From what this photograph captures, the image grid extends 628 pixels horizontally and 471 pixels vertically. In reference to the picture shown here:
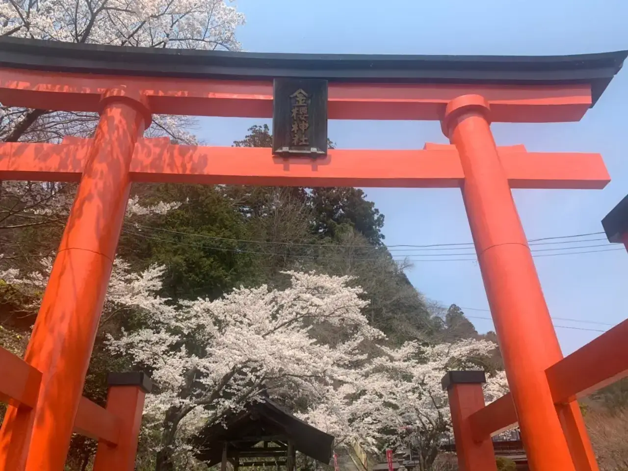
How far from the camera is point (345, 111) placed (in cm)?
422

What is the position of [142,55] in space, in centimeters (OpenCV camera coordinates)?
(-157, -165, 396)

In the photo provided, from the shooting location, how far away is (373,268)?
2150 cm

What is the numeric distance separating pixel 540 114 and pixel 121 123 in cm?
390

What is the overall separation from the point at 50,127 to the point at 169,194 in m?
9.48

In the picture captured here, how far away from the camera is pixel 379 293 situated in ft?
66.4

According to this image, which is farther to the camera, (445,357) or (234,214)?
(234,214)

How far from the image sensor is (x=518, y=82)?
4109mm

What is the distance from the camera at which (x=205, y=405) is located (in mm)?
8750

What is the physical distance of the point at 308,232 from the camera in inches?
889

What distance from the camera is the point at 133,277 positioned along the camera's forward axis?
10.2m

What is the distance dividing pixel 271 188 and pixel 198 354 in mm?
13750

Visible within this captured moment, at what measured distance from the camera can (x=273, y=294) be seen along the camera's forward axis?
31.0 ft

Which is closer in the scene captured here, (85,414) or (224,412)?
(85,414)

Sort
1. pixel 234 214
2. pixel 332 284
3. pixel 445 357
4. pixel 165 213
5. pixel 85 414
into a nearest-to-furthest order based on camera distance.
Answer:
pixel 85 414 < pixel 332 284 < pixel 445 357 < pixel 165 213 < pixel 234 214

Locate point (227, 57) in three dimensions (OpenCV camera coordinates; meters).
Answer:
(-0.79, -1.64, 3.99)

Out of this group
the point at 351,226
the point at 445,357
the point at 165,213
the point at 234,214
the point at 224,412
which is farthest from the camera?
the point at 351,226

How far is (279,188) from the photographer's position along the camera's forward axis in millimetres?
23984

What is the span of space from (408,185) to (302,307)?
244 inches

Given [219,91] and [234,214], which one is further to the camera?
[234,214]

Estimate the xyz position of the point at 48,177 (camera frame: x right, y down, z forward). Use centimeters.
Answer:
(-222, -48, 361)

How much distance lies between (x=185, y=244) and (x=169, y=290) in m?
1.63

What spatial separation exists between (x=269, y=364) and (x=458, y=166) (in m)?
5.14
